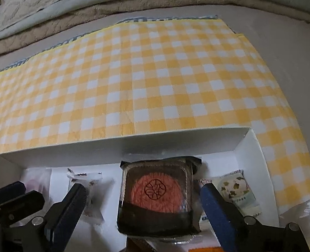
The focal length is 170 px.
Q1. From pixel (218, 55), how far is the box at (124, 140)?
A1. 228 millimeters.

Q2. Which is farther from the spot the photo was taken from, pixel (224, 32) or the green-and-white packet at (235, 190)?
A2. Pixel (224, 32).

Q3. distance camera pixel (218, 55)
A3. 271 millimeters.

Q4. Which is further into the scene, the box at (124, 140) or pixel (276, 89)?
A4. Pixel (276, 89).

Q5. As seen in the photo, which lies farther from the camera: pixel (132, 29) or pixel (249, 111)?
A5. Pixel (132, 29).

